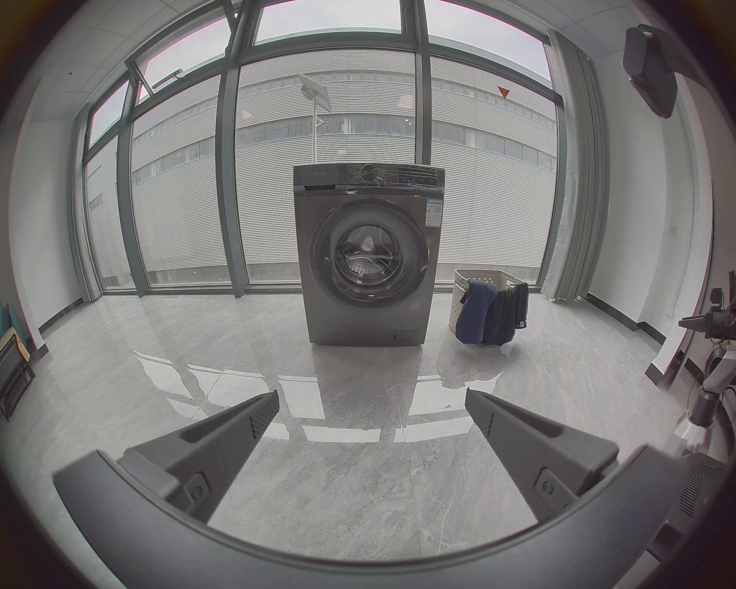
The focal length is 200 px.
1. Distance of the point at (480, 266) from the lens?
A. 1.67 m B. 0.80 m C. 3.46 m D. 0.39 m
A
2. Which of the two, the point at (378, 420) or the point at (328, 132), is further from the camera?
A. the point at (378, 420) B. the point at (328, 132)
B
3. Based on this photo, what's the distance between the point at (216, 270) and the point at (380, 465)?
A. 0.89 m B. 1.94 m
B
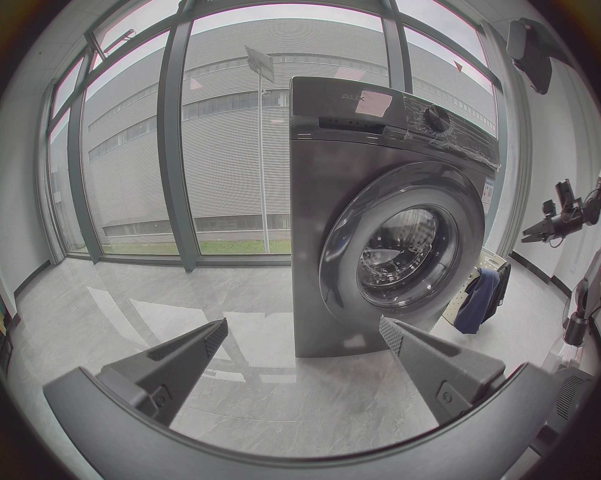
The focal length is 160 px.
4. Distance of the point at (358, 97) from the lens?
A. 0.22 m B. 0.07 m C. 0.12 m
A
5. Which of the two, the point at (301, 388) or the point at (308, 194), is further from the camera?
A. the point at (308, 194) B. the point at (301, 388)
B
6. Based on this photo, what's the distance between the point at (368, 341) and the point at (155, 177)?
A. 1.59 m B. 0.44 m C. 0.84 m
A
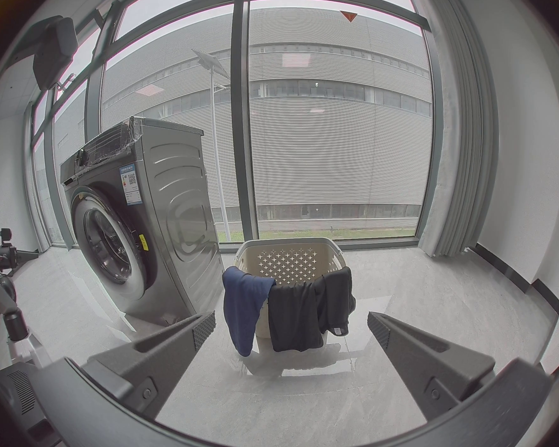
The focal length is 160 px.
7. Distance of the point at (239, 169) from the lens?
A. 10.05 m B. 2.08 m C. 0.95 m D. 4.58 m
C
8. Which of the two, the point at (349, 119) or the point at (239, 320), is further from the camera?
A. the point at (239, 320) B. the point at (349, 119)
B
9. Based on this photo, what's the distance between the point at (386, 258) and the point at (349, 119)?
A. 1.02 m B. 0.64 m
A
